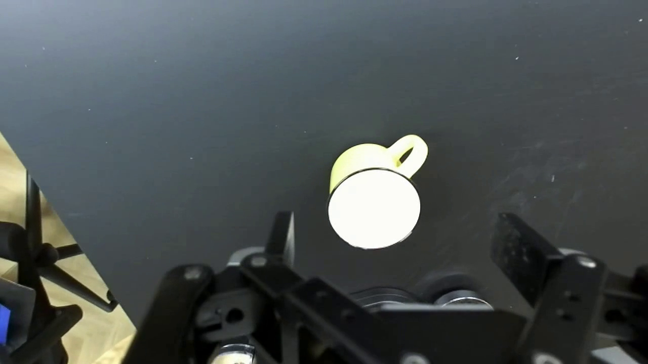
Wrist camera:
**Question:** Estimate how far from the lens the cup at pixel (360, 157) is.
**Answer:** 38.9 cm

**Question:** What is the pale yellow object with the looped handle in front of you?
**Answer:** It's a mug.

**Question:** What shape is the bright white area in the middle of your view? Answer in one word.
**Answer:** Round

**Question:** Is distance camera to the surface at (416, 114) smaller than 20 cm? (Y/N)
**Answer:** N

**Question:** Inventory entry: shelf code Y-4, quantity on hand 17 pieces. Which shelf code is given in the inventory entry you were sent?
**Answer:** Shelf code Y-4

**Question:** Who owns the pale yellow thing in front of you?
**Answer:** I can't tell who owns it from the photo.

